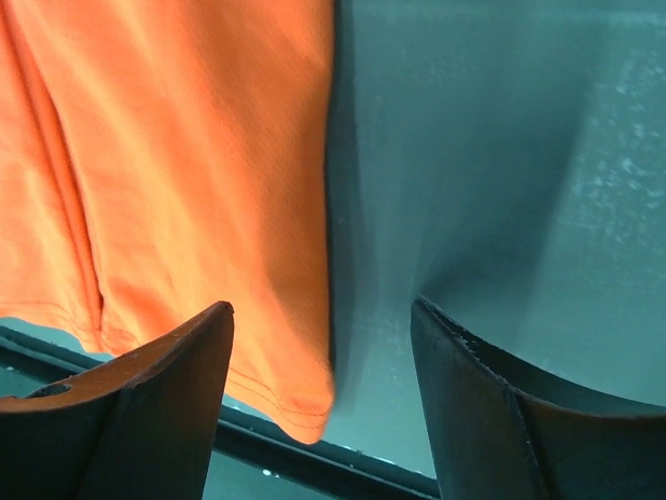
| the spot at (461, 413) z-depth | 9.4 cm |
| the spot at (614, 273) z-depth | 12.1 cm |
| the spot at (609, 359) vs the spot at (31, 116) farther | The spot at (31, 116) |
